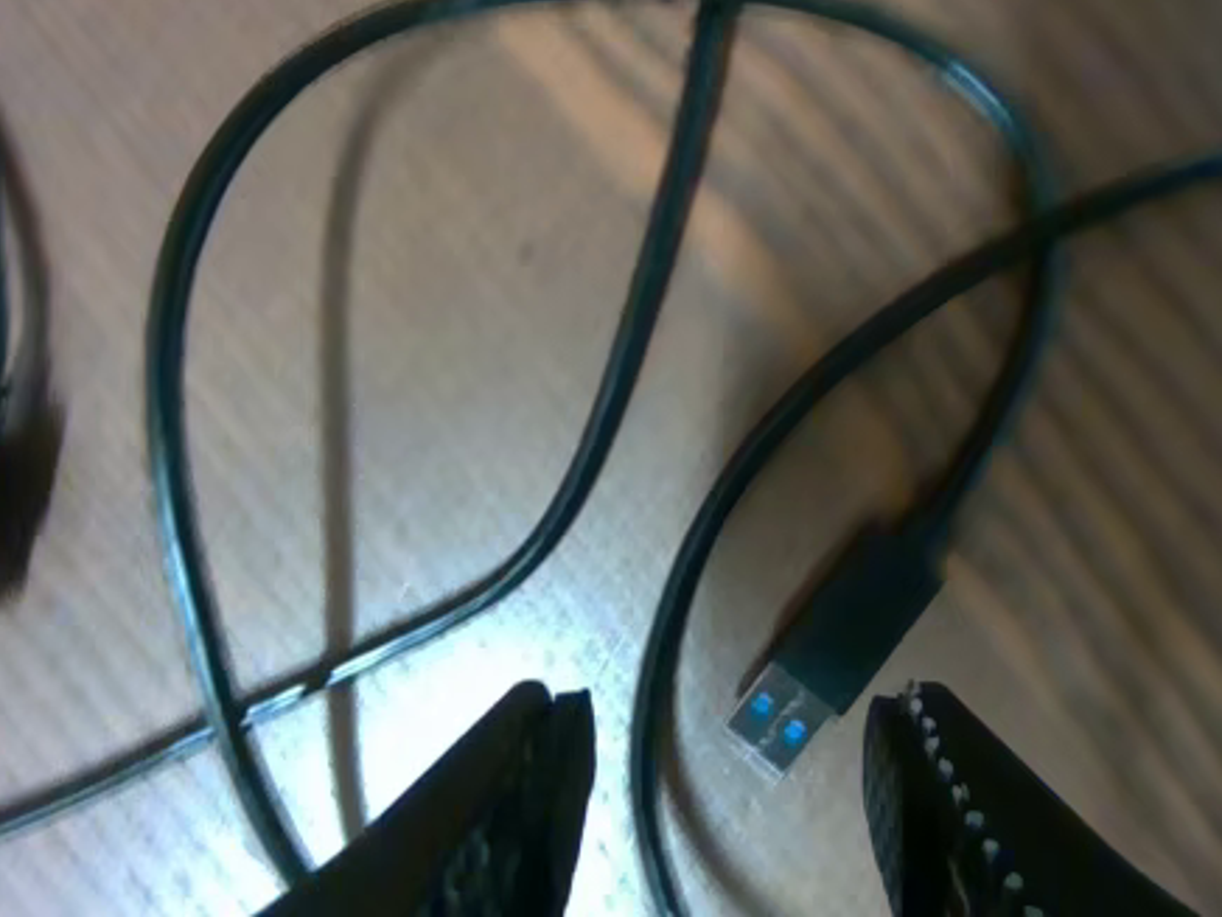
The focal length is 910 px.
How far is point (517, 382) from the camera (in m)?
0.147
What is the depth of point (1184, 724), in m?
0.146
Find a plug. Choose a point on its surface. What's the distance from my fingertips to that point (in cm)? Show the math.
Where the fingertips would meet: pixel (721, 735), depth ≈ 9.5 cm
Plug: pixel (870, 598), depth ≈ 14.2 cm
Forward = object depth − fingertip depth = 14.2 − 9.5 = 4.7 cm
Right of the fingertips ≈ 2.3 cm
Down from the fingertips ≈ -0.5 cm
Distance = √(forward² + right² + down²) = √(4.7² + 2.3² + (-0.5)²) = 5.3 cm
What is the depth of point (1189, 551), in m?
0.146
